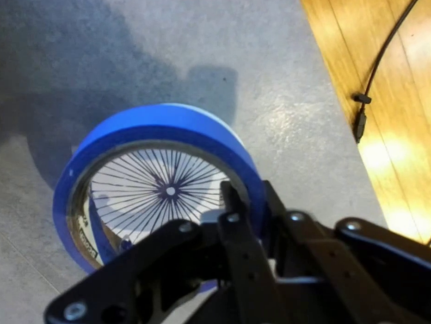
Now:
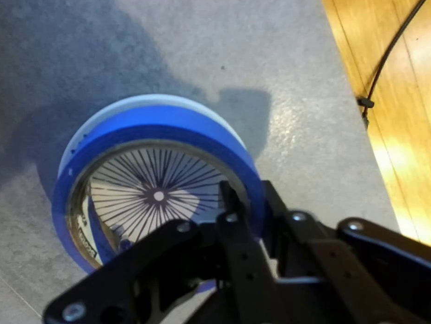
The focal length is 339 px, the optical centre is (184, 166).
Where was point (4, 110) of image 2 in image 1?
[37, 119]
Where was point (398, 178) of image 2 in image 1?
[397, 172]
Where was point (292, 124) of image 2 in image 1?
[286, 126]
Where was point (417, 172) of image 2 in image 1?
[415, 165]
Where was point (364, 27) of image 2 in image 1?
[360, 25]
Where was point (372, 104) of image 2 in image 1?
[369, 100]
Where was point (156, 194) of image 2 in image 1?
[168, 189]
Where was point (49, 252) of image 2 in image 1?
hidden
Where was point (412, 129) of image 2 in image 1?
[409, 123]
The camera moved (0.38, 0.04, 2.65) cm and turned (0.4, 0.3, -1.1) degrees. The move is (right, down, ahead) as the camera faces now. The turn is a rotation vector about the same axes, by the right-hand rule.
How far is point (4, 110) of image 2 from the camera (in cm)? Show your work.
Same point in image 1: (37, 119)
Lens distortion: small
With the camera's turn undone = (37, 119) rotated by (-0.4, -0.3, 1.1) degrees = (36, 118)
Parallax in x = 36 - 4 = 32 px
Pixels from centre = 36 - 184 = -148 px
Depth = (focal length * move right - pixels from centre * move ahead) / parallax = (339 * 0.38 - (-148) * 2.65) / 32 = (128.82 - (-392.2)) / 32 = 521.02 / 32 = 16.3 cm
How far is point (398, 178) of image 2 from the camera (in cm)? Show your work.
Same point in image 1: (397, 172)
Lens distortion: small
With the camera's turn undone = (397, 172) rotated by (-0.4, -0.3, 1.1) degrees = (394, 178)
Parallax in x = 394 - 398 = -4 px, too small to triangulate
Depth by eye ~ 102.1 cm
